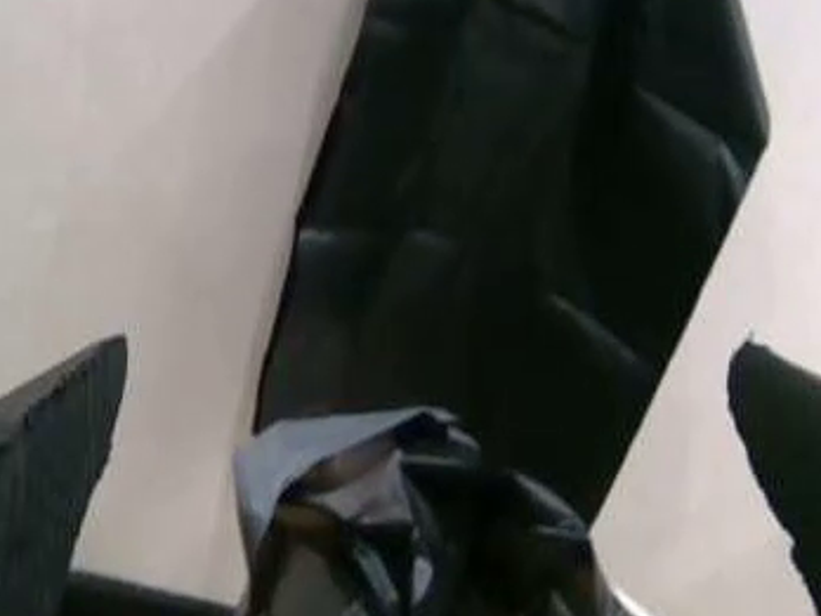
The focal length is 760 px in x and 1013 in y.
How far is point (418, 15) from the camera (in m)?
0.43
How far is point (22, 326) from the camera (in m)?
0.51
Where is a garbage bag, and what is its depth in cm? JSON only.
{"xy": [543, 142], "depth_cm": 51.4}
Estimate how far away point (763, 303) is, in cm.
61.9
